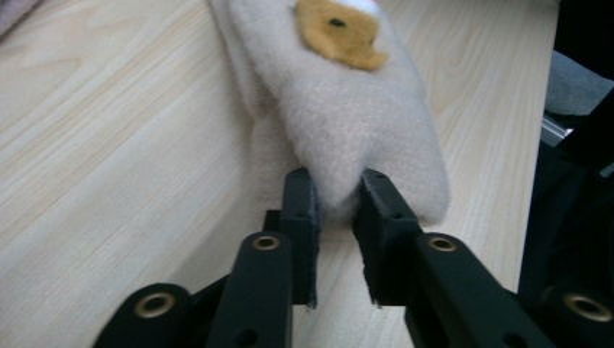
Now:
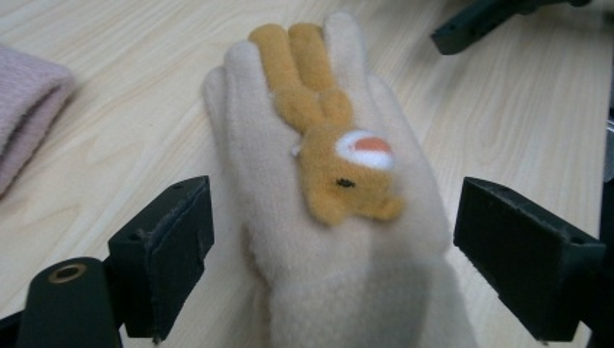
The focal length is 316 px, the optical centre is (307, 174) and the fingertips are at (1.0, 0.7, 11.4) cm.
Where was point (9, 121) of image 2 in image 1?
out of view
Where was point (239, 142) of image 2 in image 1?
[241, 0]
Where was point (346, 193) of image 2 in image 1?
[337, 33]
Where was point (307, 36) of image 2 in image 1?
out of view
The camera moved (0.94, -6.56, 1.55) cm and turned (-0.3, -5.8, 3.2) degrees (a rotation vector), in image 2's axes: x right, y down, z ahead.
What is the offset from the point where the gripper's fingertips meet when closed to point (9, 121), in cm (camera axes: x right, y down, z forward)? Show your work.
Match in image 1: out of view, so can't triangulate
Depth: about 14.0 cm
Right of the camera: about -13.4 cm
Down from the camera: about -2.4 cm
Offset = (right, down, depth) - fingertips = (-13.4, -2.4, 14.0) - (1.0, 0.7, 11.4) = (-14.4, -3.1, 2.6) cm
Between the fingers? no
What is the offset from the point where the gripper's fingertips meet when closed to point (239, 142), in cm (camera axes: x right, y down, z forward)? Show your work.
Match in image 1: (241, 0)
Lens distortion: small
Without the rotation = (241, 0) rotated by (0.3, 5.8, -3.2) degrees = (264, 4)
Shift in y = 4 - 142 = -138 px
Pixels from centre = 4 - 174 = -170 px
Depth = (focal length * move down - pixels from centre * move ahead) / shift = (316 * (-6.56) - (-170) * 1.55) / (-138) = (-2072.96 - (-263.5)) / (-138) = -1809.46 / (-138) = 13.1 cm
Right of the camera = (x - centre x) * depth / focal length = (239 - 307) * 13.1 / 316 = -2.8 cm
Down from the camera = (y - centre y) * depth / focal length = (142 - 174) * 13.1 / 316 = -1.3 cm
Offset = (right, down, depth) - fingertips = (-2.8, -1.3, 13.1) - (1.0, 0.7, 11.4) = (-3.8, -2.0, 1.7) cm
Between the fingers? no
